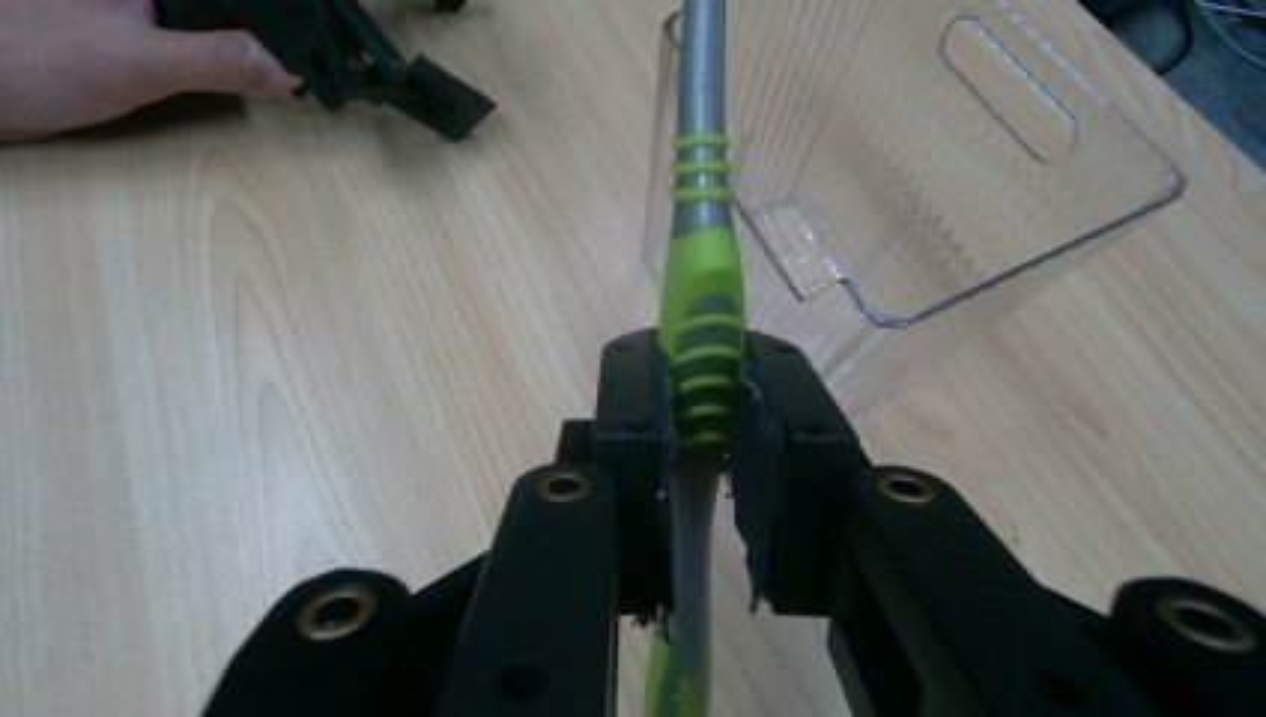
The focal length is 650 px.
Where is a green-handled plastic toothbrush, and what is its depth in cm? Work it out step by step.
Pixel: (700, 309)
Endpoints: (662, 355), (743, 361)
Size in the image = √((743 − 662)² + (361 − 355)²) = 81 px
Physical size ≈ 1.2 cm
Distance from the camera = focal length × physical size ÷ size in the image = 650 × 1.2 ÷ 81 = 9.6 cm
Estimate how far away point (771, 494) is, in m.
0.079
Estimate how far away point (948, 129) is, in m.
0.210
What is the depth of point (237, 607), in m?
0.197
